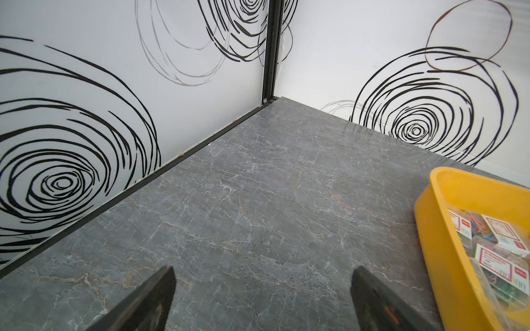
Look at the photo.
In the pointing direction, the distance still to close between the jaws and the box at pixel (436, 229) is 10.9 cm.
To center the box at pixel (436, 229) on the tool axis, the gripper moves 21.4 cm right and 8.0 cm down.
